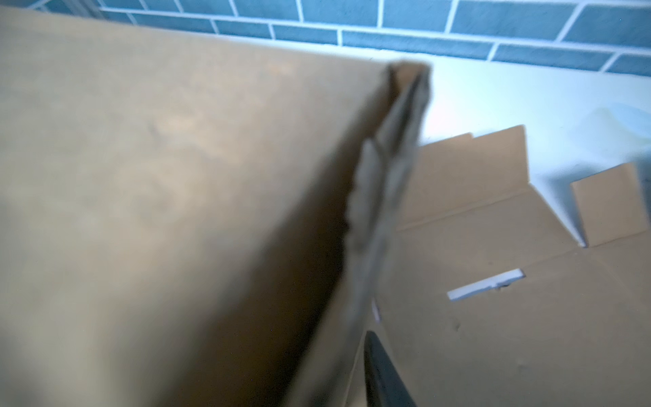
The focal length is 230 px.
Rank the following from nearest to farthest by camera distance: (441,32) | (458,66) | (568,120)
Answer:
(568,120)
(458,66)
(441,32)

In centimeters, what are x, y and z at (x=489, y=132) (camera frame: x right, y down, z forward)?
(16.2, -7.8, 23.6)

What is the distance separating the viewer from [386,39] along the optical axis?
0.34 metres

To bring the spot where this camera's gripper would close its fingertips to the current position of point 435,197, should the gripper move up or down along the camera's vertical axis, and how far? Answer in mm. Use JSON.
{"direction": "up", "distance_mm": 62}

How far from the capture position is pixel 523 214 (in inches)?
7.36

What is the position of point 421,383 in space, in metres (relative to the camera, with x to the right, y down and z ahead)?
(0.057, 0.099, 0.143)

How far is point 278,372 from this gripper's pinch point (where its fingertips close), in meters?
0.05

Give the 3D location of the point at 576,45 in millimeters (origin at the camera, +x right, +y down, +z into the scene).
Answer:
(291, -187, 273)

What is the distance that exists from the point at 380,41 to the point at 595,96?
0.26m

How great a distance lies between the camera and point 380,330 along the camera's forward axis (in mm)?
158

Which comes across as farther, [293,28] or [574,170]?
[293,28]

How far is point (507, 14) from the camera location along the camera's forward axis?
0.27m

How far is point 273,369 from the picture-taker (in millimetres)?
125

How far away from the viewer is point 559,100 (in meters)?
0.25

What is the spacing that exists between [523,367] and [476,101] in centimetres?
24.2

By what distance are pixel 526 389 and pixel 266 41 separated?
50.9 cm

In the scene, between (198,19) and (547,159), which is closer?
(547,159)

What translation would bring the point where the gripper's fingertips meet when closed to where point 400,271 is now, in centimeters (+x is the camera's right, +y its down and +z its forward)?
(5.4, -0.9, 8.1)

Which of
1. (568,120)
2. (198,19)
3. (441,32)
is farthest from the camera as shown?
(198,19)

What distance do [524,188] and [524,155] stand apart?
27 millimetres

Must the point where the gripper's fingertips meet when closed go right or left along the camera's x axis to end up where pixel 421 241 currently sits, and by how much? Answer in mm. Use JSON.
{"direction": "right", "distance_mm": 74}

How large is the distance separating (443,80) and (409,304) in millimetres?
254

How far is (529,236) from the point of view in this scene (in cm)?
17.8

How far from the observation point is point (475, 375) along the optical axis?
0.14m

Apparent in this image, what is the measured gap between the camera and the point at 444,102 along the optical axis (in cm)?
26.2

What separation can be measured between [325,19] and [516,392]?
45.1 cm

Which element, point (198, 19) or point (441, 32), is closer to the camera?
point (441, 32)
